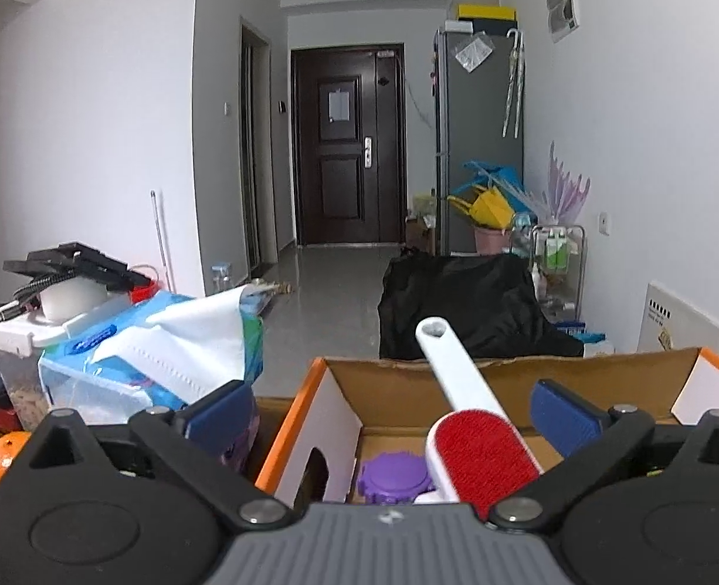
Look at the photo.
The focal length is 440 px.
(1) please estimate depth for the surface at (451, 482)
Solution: 0.204 meters.
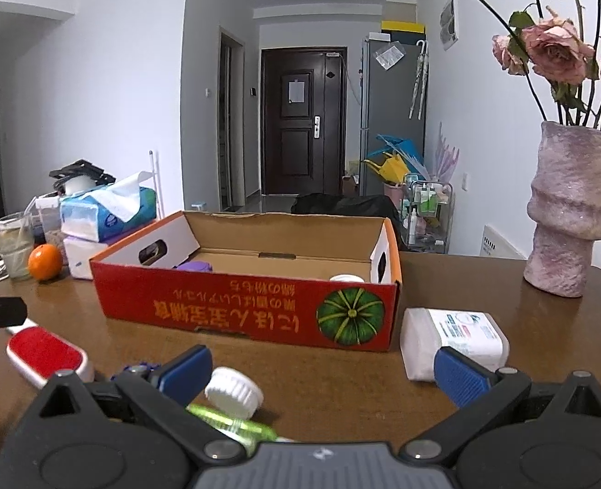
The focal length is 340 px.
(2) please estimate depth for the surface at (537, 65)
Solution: 0.246 meters.
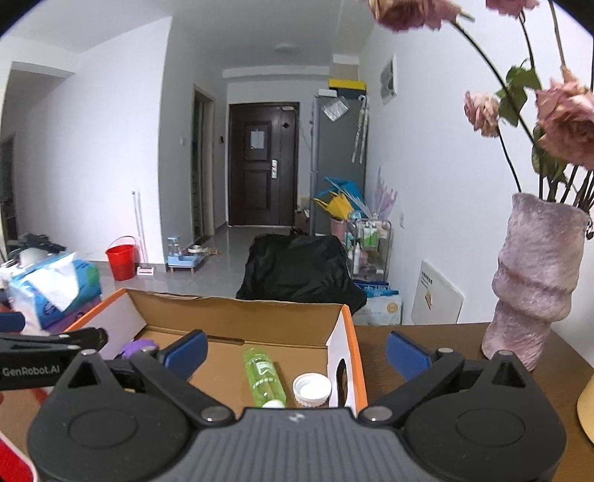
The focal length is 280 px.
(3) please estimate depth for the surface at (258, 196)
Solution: 4.410 meters.
